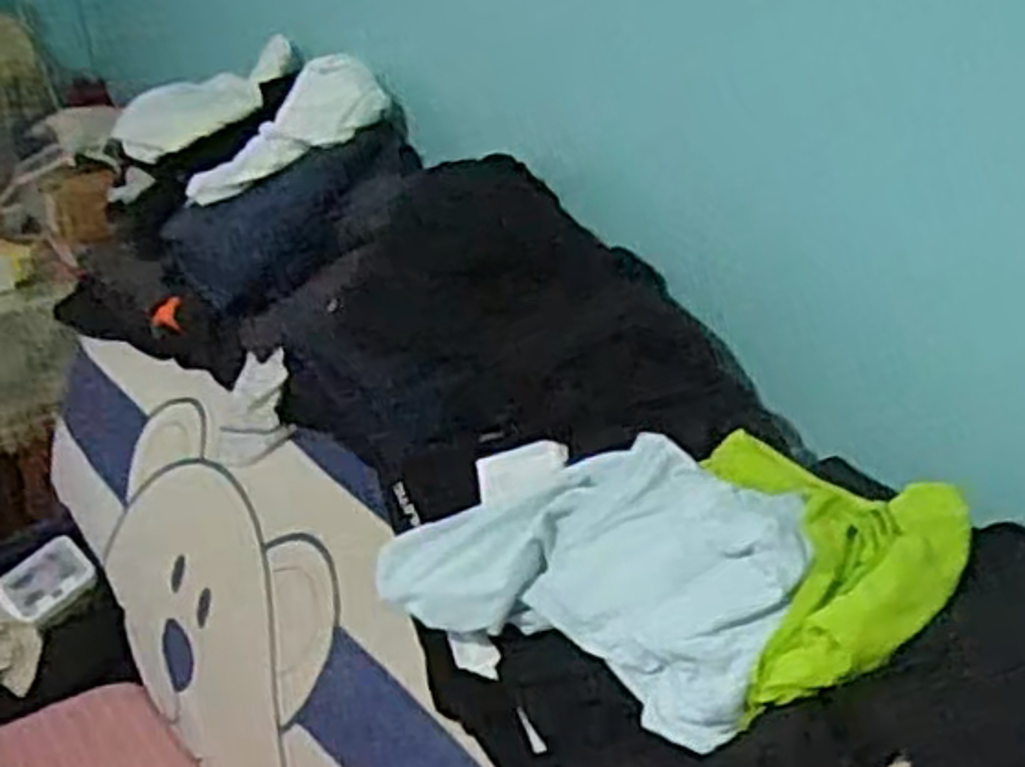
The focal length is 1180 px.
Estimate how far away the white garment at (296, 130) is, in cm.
131.3
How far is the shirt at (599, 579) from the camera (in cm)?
77.0
